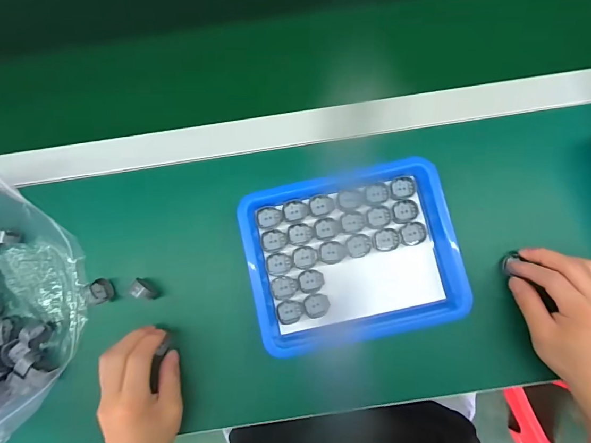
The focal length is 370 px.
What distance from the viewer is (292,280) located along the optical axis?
39.6cm

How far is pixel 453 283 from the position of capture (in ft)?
1.27

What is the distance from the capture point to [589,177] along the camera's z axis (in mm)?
462

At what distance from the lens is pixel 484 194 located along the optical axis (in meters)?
0.56

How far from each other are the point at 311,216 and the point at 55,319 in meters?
0.30

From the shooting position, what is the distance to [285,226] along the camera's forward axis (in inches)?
15.94

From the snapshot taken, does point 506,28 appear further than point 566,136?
Yes

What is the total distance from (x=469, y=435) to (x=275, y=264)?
38.0cm

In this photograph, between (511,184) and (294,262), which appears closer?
(294,262)

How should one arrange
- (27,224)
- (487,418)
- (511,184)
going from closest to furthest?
(27,224), (511,184), (487,418)

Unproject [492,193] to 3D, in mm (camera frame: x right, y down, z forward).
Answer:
(295, -42, 552)

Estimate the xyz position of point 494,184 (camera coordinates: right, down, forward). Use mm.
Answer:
(296, -55, 549)

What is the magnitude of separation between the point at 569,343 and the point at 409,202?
19.7 centimetres

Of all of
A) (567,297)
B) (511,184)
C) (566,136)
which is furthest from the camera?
(511,184)

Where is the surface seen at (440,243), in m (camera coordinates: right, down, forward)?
(0.156, 0.023, 0.397)

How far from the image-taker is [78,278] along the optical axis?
412mm

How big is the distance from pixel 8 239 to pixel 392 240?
42.3 centimetres

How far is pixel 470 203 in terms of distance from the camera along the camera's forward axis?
575mm

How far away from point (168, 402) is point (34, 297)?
0.20m

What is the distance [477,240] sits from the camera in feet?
1.87

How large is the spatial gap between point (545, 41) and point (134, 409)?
2.930ft

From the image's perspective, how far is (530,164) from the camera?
0.51 meters

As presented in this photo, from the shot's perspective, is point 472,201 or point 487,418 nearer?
point 472,201
